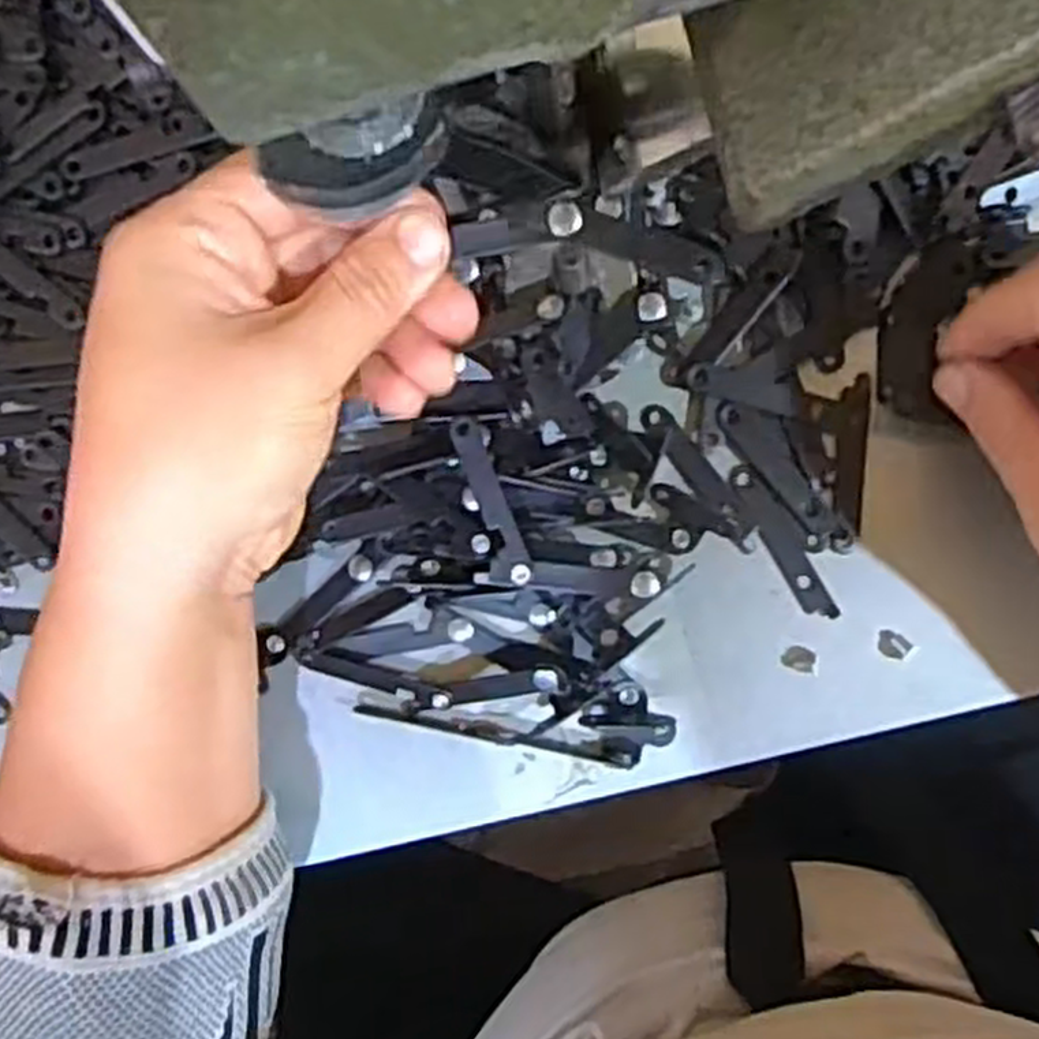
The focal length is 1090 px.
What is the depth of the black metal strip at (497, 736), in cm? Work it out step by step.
Endpoints: (353, 709), (641, 758)
Physical span ≈ 9.2 cm
Span in the image = √((641 − 353)² + (758 − 709)²) = 292 px
Distance from the camera = focal length × physical span / span in the image = 1090 × 9.2 / 292 = 34.3 cm
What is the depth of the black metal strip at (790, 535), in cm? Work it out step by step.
Endpoints: (742, 469), (830, 619)
Physical span ≈ 5.4 cm
Span in the image = √((830 − 742)² + (619 − 469)²) = 174 px
Distance from the camera = focal length × physical span / span in the image = 1090 × 5.4 / 174 = 33.8 cm
